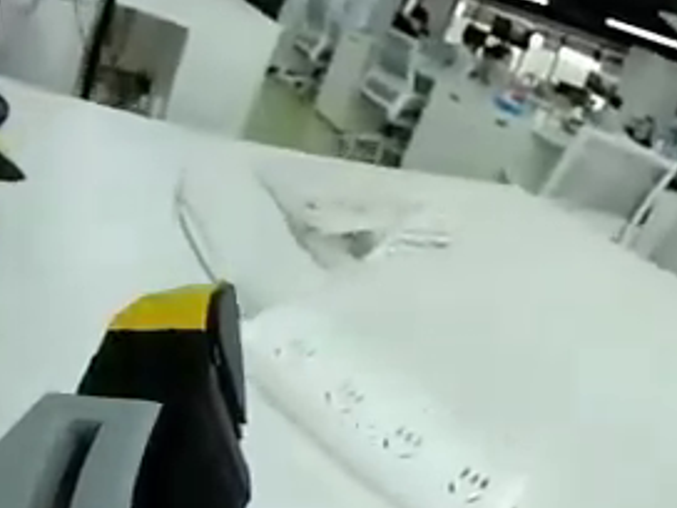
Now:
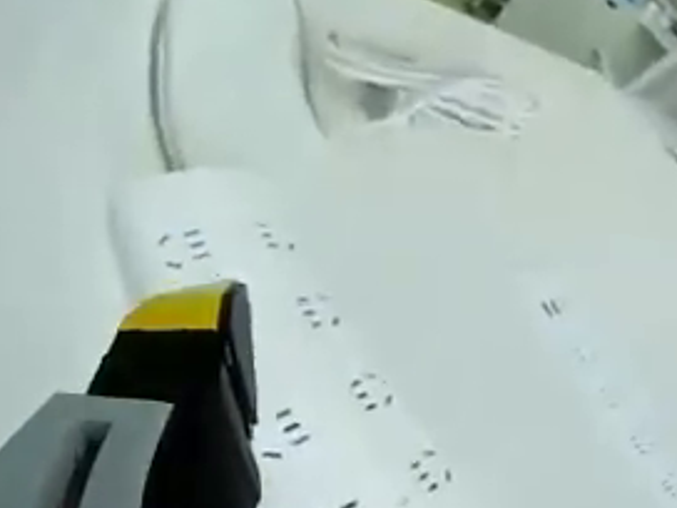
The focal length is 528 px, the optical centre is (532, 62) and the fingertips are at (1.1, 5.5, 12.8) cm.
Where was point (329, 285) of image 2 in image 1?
[370, 370]
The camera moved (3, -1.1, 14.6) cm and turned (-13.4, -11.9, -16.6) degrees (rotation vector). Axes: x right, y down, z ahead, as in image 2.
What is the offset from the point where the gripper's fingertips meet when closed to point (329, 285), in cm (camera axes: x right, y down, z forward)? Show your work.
In image 1: (370, 370)
Lens distortion: too large to triangulate
Estimated depth ≈ 23.3 cm
Right of the camera ≈ -10.1 cm
Down from the camera ≈ 11.1 cm
From the fingertips = (right, down, depth) − fingertips = (-10.1, 11.1, 23.3) − (1.1, 5.5, 12.8) = (-11.2, 5.6, 10.5) cm
Is that point where the fingertips would close? no
